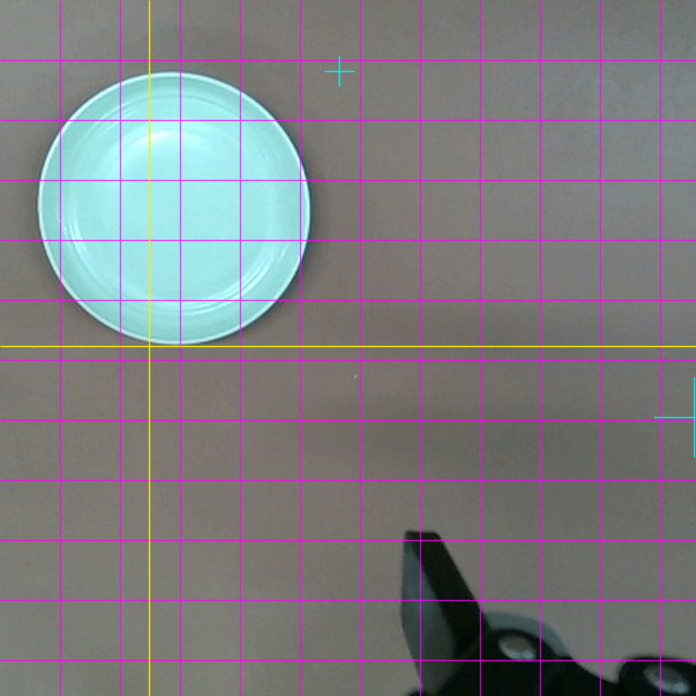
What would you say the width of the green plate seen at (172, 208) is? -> 200mm
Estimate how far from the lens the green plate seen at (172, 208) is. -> 527mm
